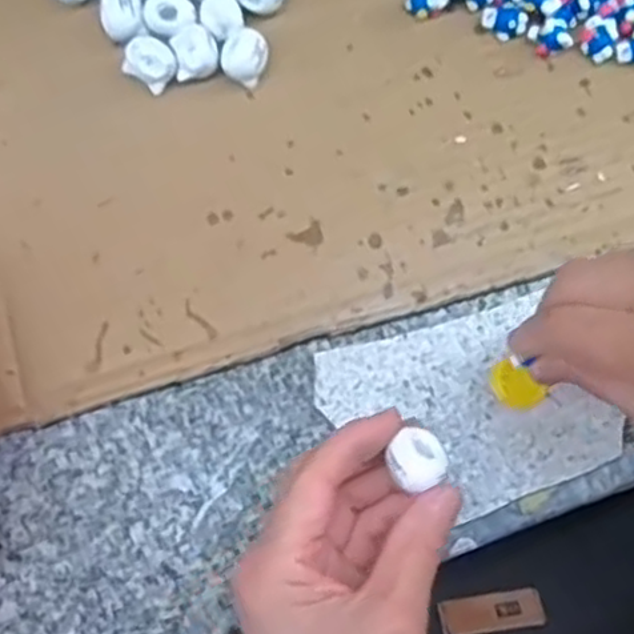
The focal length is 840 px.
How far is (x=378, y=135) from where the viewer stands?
1.390ft

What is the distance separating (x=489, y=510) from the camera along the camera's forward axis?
14.38 inches

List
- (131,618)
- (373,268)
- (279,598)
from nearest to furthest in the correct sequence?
(279,598)
(131,618)
(373,268)

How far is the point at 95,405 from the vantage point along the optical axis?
38.4 centimetres

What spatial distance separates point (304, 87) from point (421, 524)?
9.29 inches

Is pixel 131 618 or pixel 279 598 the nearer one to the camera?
pixel 279 598

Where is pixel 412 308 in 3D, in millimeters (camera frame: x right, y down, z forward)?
(45, -4, 392)

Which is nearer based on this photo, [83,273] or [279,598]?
[279,598]

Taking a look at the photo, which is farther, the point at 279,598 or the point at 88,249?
the point at 88,249

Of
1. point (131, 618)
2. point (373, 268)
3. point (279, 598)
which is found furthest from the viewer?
point (373, 268)

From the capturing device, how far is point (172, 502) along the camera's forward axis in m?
0.378

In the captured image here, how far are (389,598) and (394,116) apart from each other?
0.799ft

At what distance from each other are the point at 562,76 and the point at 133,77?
218 millimetres

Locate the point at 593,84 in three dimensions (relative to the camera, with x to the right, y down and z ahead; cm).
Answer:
(14.1, -11.8, 43.0)

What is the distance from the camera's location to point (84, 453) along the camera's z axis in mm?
386

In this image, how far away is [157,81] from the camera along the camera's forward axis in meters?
0.423

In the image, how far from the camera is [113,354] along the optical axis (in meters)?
0.391

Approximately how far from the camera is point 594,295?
29.9 cm

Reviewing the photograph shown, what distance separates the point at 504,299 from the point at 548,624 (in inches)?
7.88

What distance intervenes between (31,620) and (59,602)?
14mm

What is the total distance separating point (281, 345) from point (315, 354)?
1.6 cm

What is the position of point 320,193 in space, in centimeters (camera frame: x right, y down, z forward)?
(0.2, -6.0, 41.5)

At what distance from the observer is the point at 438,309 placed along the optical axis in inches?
15.71
